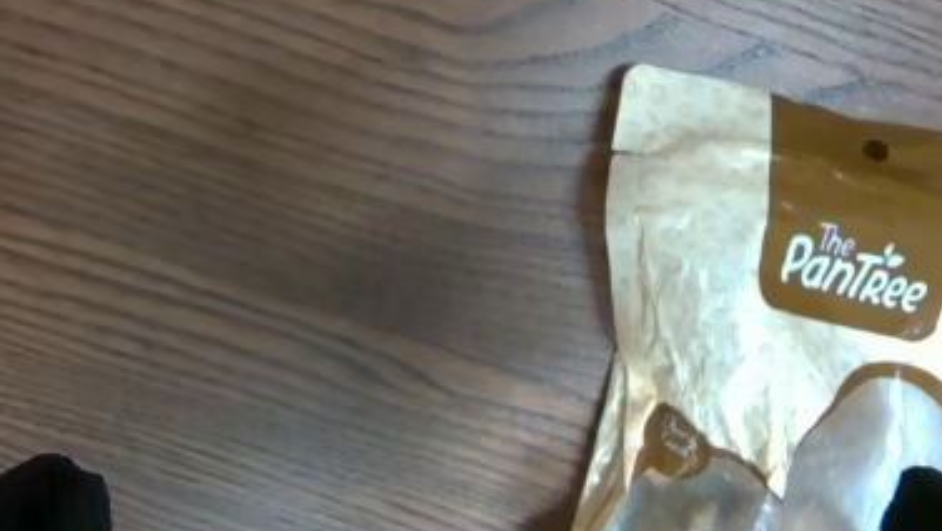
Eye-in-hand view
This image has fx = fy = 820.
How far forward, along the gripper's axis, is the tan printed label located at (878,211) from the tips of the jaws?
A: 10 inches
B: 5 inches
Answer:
B
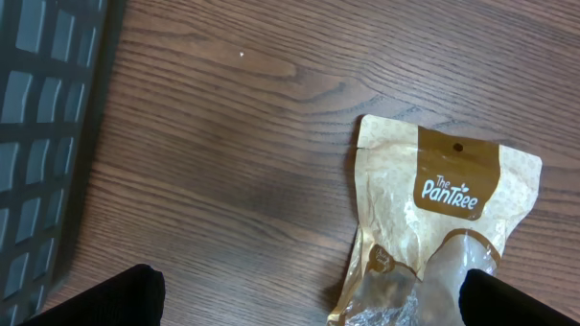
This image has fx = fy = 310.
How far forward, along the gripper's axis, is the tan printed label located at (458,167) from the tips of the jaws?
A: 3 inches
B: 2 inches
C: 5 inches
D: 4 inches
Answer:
C
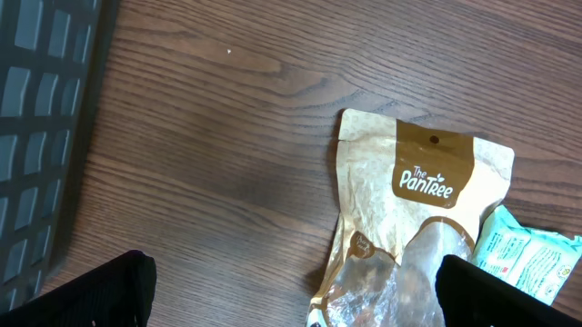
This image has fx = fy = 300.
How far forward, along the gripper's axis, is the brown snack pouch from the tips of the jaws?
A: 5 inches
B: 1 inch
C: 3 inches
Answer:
A
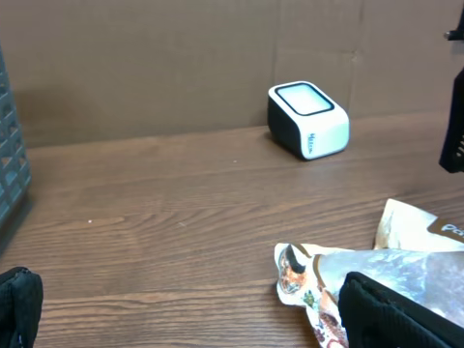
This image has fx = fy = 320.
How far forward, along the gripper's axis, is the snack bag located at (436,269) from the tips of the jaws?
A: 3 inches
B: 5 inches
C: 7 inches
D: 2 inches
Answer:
B
